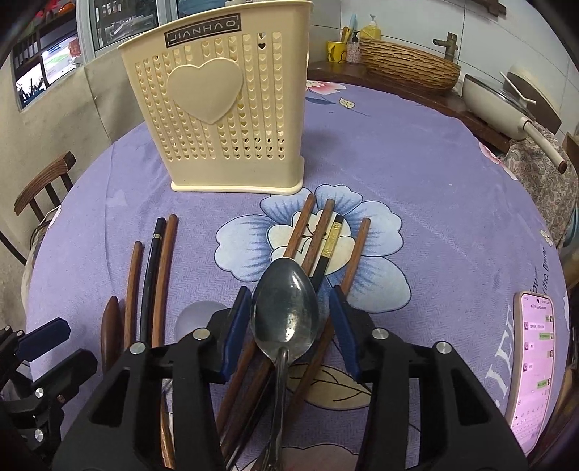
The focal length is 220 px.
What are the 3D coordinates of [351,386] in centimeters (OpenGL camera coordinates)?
(3.5, -8.4, -9.9)

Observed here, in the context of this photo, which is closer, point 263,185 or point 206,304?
point 206,304

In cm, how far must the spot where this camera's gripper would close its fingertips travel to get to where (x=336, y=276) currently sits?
3.4

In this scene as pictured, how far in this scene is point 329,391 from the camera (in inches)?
3.86

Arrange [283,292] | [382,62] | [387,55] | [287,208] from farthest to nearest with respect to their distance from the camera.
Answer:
[382,62] > [387,55] > [287,208] > [283,292]

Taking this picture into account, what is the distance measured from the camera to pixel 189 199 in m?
0.192

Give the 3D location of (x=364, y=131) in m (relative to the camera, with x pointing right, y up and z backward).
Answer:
(0.103, 0.140, -0.271)

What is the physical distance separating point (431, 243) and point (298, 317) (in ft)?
0.410

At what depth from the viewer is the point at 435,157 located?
0.768ft

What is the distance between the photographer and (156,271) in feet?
0.468

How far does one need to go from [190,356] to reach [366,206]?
6.63 inches

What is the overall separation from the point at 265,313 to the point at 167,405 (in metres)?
0.088

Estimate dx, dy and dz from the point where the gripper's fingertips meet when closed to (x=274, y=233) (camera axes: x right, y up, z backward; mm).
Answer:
(-12, 37, -37)

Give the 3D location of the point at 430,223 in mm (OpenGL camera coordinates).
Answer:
(123, 9, -166)

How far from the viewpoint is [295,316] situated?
107 mm

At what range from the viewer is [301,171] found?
7.80 inches

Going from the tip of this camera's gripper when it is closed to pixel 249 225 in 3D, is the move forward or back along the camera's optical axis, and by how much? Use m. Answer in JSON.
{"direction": "forward", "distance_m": 0.042}

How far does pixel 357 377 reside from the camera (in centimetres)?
6.3

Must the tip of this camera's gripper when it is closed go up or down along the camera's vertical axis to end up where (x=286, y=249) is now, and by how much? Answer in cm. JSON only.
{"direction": "up", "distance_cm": 2.6}

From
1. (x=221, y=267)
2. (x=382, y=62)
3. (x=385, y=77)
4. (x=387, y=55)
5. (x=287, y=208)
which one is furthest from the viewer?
(x=385, y=77)

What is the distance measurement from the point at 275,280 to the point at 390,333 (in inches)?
2.55

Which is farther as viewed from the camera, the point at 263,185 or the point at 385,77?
the point at 385,77

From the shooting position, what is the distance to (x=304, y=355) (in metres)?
0.112

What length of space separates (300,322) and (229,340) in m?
0.042

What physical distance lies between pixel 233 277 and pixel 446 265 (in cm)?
15.9

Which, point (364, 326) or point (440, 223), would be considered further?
point (440, 223)

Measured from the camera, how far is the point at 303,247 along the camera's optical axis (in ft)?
0.520
